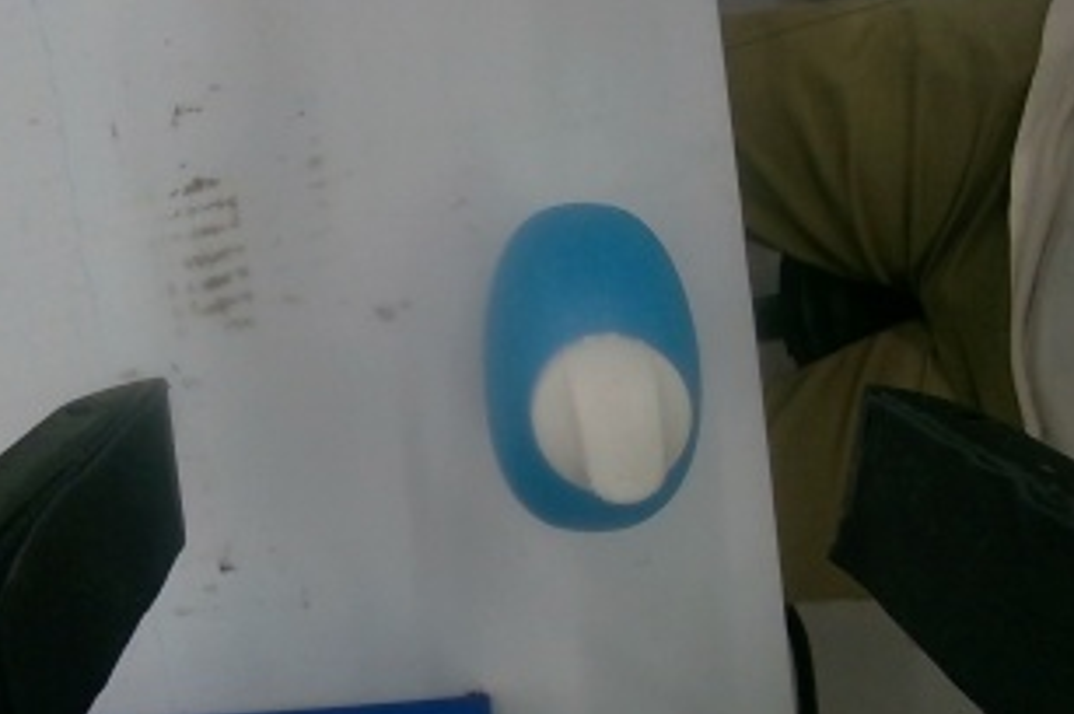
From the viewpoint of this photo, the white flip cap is 150 mm away.
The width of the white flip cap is 32 mm.
